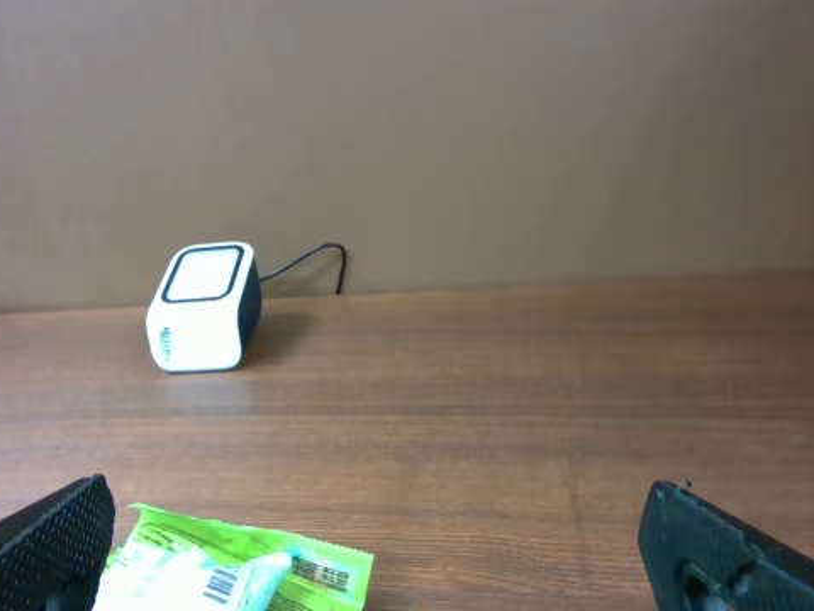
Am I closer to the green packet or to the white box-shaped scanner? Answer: The green packet — that one's closer.
